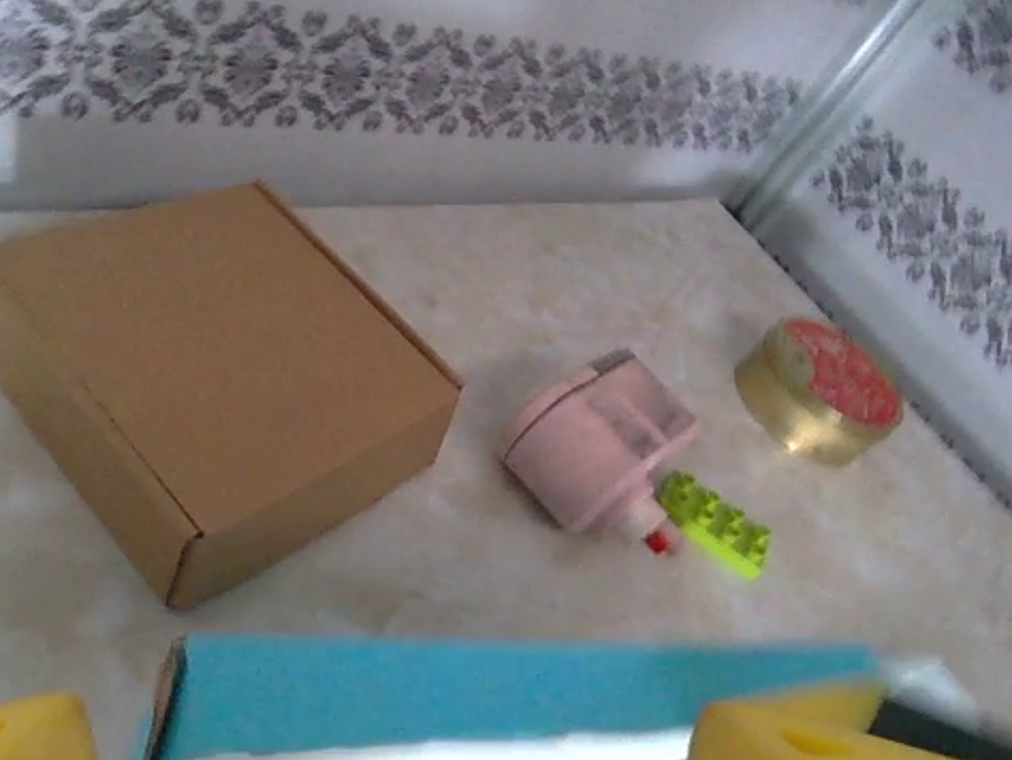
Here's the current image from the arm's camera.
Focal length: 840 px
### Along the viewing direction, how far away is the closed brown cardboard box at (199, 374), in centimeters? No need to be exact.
33

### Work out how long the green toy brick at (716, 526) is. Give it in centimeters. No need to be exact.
7

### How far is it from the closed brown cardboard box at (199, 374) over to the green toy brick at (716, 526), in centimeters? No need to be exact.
28

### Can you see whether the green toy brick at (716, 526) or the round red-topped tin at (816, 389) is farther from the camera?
round red-topped tin

